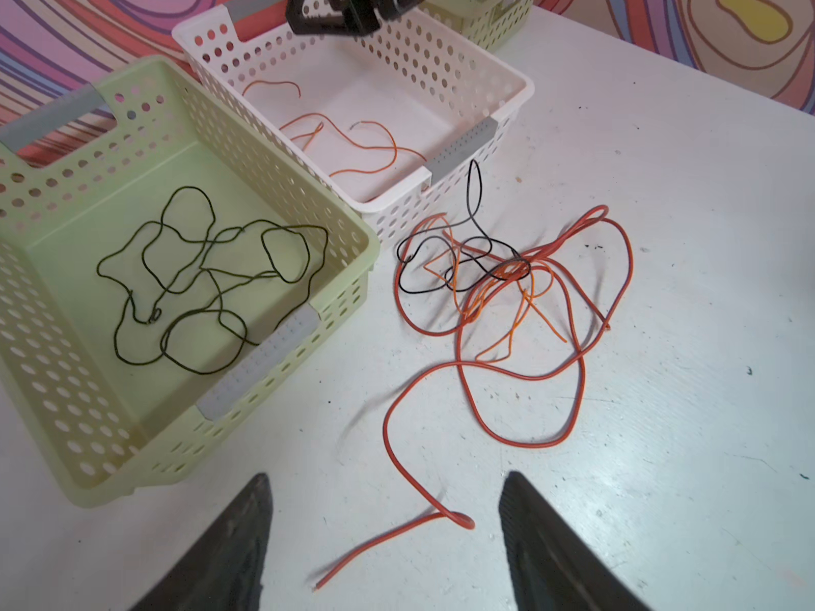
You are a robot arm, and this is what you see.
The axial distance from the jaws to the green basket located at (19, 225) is 24.3 centimetres.
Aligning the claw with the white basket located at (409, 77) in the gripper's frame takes 3.2 centimetres to the right and 12.6 centimetres up.
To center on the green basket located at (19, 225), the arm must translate left.
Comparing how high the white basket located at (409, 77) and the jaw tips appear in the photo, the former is higher.
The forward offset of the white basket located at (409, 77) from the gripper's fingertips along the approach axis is 41.0 centimetres.
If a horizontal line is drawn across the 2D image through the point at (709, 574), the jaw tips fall above it.
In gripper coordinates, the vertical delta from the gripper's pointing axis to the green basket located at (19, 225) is 0.6 centimetres up.
